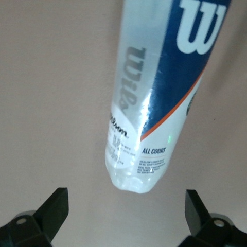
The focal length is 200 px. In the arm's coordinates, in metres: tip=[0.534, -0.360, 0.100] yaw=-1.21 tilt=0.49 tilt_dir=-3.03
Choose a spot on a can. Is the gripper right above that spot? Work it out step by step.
Can: at (153, 92)
Spot straight below the gripper: (133, 168)
Offset right in the image ≈ 0.018 m
Offset up in the image ≈ 0.082 m
Image right, in the arm's axes = (cos(yaw), sin(yaw)) = (cos(-1.21), sin(-1.21)) = (0.353, -0.936)
Image up, in the arm's axes = (-sin(yaw), cos(yaw)) = (0.936, 0.353)
Move = offset right * image right + offset up * image up = 0.018 * (0.353, -0.936) + 0.082 * (0.936, 0.353) = (0.083, 0.012) m
Target = tip + move = (0.534, -0.360) + (0.083, 0.012) = (0.617, -0.348) m
Distance to move = sqrt(0.083^2 + 0.012^2) = 0.084 m
Lined up (within 0.02 m)? 0.084 >= 0.02, so no
